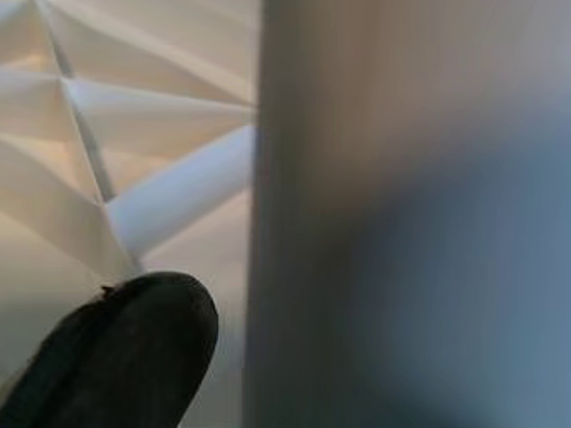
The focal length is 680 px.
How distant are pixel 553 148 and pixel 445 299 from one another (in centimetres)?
1.5

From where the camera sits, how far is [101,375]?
6.9 cm

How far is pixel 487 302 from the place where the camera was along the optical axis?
0.181 feet

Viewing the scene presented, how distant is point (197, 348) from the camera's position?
90mm

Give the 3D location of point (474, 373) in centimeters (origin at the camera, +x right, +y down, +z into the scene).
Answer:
(1.6, 1.4, 5.7)

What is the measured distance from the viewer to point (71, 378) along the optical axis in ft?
0.22

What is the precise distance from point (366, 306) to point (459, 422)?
0.01 m

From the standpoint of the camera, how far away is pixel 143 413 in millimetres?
75

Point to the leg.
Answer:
[499,234]

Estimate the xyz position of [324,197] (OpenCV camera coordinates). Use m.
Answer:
(0.004, -0.001, 0.060)

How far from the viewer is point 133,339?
75 millimetres

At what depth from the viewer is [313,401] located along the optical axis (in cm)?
6.8

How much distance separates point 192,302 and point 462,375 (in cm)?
4.4

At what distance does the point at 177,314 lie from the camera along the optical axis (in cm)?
8.6
